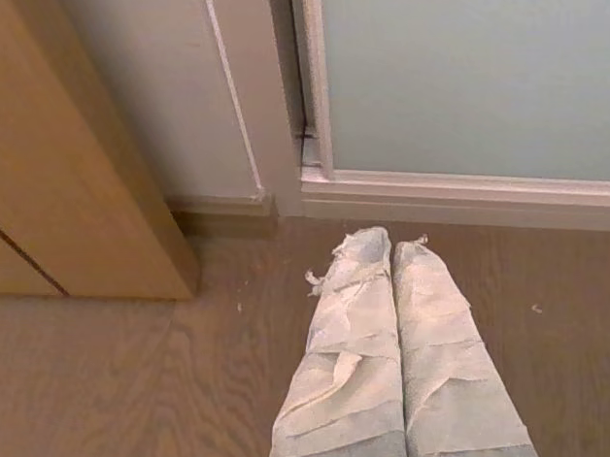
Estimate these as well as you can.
Between point (267, 50) and point (533, 202), what's closest to the camera? point (267, 50)
Between point (263, 361) and point (598, 5), what's closest to the camera? point (598, 5)
Between point (542, 404) and point (104, 57), what's closest to the camera? point (104, 57)
Roughly how far is point (598, 5) from point (533, 202) in the actual scene, in metres? 0.294
